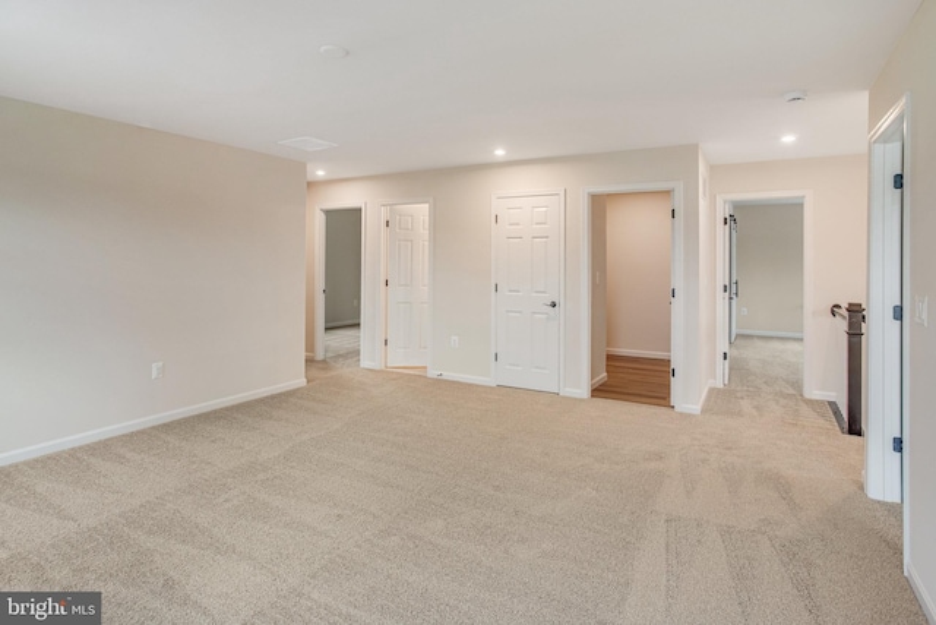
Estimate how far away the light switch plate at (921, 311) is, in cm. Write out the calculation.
Edge pixels: (923, 296), (923, 326)
True span ~ 12.4 cm
Span in the image = 326 - 296 = 30 px
Focal length ~ 510 px
Depth = focal length * true span / span in the image = 510 * 12.4 / 30 = 210.8 cm
